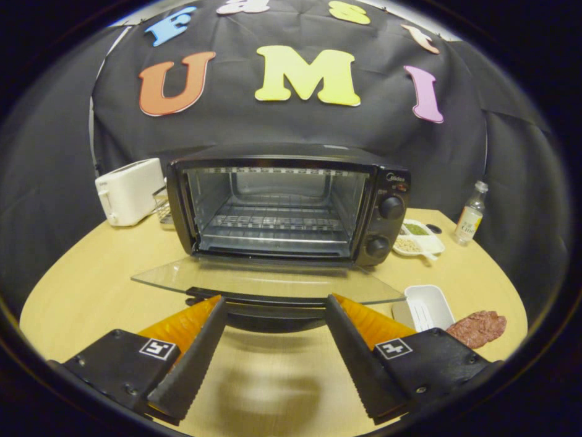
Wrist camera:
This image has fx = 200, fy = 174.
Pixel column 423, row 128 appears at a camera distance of 55.1 cm.
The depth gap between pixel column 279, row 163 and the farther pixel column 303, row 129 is 35.0 cm.
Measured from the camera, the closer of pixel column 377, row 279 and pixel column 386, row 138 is pixel column 377, row 279.
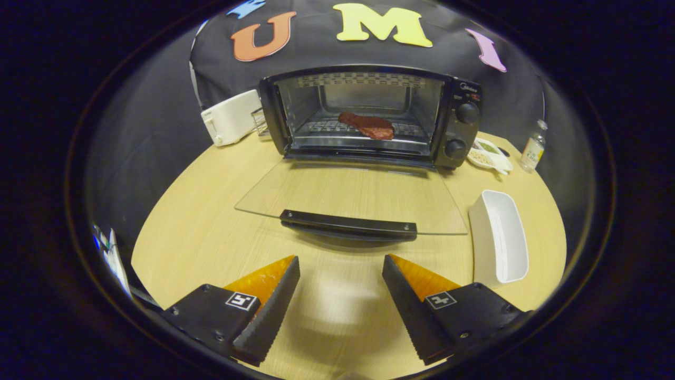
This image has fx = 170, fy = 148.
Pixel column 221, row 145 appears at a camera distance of 43.0 cm.
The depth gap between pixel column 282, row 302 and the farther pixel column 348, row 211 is 13.4 cm.
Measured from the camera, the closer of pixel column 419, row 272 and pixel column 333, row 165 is pixel column 419, row 272.
